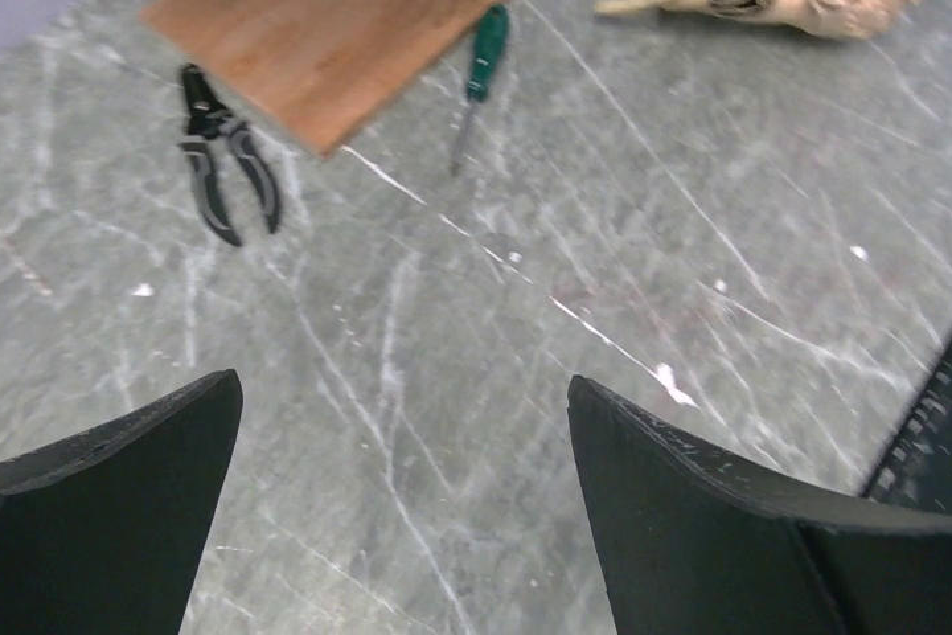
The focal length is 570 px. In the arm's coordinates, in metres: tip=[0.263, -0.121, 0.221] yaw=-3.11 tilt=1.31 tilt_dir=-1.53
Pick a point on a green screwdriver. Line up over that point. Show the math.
Green screwdriver: pixel (491, 36)
Going straight down, the gripper lands at: (424, 493)
Gap right in the picture ~ 0.049 m
Gap up in the picture ~ 0.346 m
Picture right, in the arm's axes = (cos(yaw), sin(yaw)) = (cos(-3.11), sin(-3.11)) = (-1.000, -0.032)
Picture up, in the arm's axes = (-sin(yaw), cos(yaw)) = (0.032, -1.000)
Move = gap right * picture right + gap up * picture up = 0.049 * (-1.000, -0.032) + 0.346 * (0.032, -1.000) = (-0.038, -0.348) m
New position = tip + move = (0.263, -0.121) + (-0.038, -0.348) = (0.225, -0.469) m
Distance to move = sqrt((-0.038)**2 + (-0.348)**2) = 0.350 m
Already lined up (within 0.02 m)? 0.350 >= 0.02, so no
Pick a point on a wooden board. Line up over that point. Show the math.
Wooden board: pixel (320, 58)
Going straight down, the gripper lands at: (424, 493)
Gap right in the picture ~ -0.087 m
Gap up in the picture ~ 0.331 m
Picture right, in the arm's axes = (cos(yaw), sin(yaw)) = (cos(-3.11), sin(-3.11)) = (-1.000, -0.032)
Picture up, in the arm's axes = (-sin(yaw), cos(yaw)) = (0.032, -1.000)
Move = gap right * picture right + gap up * picture up = -0.087 * (-1.000, -0.032) + 0.331 * (0.032, -1.000) = (0.098, -0.328) m
New position = tip + move = (0.263, -0.121) + (0.098, -0.328) = (0.361, -0.449) m
Distance to move = sqrt(0.098**2 + (-0.328)**2) = 0.342 m
Already lined up (within 0.02 m)? 0.342 >= 0.02, so no
